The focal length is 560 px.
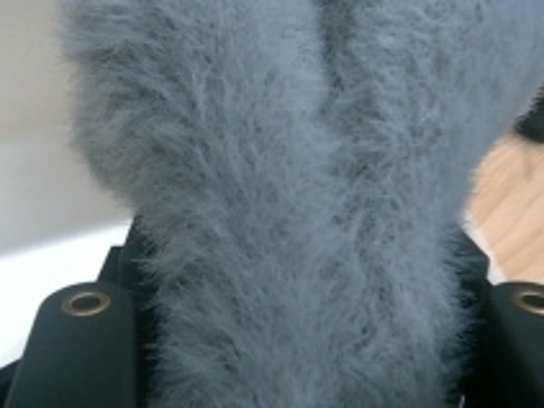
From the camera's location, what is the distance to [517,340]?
0.07m

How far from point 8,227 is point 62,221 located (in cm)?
2.4

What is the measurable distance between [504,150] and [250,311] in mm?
344

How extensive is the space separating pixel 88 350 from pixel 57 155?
8.92 inches

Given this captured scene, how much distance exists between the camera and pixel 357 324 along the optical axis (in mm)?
74

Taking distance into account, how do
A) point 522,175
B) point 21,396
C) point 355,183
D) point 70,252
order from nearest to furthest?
1. point 21,396
2. point 355,183
3. point 70,252
4. point 522,175

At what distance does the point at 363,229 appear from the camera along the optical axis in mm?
76

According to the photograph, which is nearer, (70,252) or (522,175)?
(70,252)

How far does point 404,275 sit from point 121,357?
0.04 m

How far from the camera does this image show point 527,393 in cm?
6.3

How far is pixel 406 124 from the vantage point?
78mm

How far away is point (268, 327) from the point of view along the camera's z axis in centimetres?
7.3

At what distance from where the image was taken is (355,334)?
0.07 metres

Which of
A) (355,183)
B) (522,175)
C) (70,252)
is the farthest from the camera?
(522,175)

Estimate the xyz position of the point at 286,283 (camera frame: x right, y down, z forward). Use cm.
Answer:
(0.2, 1.1, 7.4)

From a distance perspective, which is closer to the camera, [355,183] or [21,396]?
[21,396]

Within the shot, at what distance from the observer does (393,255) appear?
76 mm

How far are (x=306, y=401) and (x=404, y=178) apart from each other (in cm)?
3.3

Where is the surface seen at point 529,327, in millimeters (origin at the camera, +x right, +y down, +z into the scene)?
(33, 16, 72)

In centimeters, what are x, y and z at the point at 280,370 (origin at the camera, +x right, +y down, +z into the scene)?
(0.1, 2.2, 7.2)

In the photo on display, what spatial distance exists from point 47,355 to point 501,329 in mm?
56

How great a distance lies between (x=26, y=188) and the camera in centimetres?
25.9

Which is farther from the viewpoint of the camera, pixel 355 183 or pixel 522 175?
pixel 522 175
